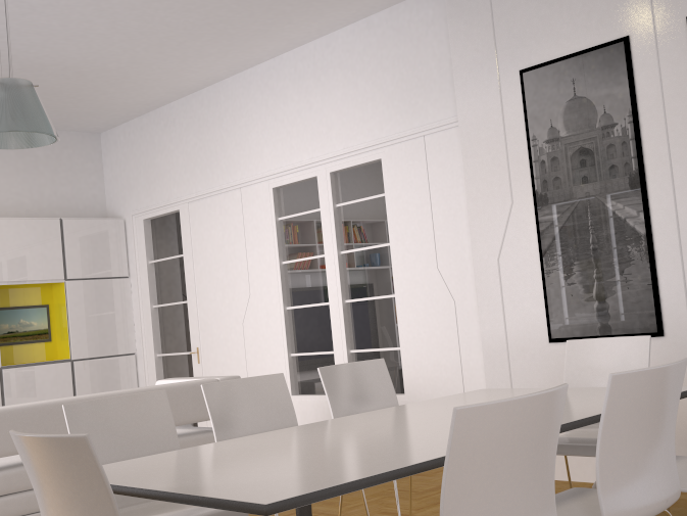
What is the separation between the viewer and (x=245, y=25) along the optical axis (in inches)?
278

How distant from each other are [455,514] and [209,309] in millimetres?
6800

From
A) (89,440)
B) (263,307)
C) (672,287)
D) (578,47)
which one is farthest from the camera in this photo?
(263,307)

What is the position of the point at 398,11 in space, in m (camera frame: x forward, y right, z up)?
(6.90, 0.42, 1.87)

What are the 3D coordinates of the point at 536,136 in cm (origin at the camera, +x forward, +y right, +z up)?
(581, 124, 78)

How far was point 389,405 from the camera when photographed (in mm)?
4755

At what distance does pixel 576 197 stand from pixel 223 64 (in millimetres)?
3754

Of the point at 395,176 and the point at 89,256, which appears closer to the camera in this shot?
the point at 395,176

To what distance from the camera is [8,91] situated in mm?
4642

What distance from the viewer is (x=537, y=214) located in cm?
583

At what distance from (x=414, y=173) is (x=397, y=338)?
1.29m

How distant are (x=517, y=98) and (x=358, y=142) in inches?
65.5

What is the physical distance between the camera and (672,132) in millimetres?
5165

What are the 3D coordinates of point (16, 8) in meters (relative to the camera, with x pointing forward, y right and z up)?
(6.28, -2.25, 1.72)

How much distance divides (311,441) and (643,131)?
307 centimetres

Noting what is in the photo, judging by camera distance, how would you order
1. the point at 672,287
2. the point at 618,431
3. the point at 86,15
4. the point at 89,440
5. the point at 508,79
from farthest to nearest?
the point at 86,15, the point at 508,79, the point at 672,287, the point at 618,431, the point at 89,440

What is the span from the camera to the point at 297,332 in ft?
26.0

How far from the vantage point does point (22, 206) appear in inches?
375

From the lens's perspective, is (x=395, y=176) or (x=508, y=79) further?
(x=395, y=176)

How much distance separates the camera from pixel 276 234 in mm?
8030

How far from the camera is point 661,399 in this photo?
2782 mm

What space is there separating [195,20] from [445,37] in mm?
1890

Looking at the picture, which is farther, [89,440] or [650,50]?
[650,50]
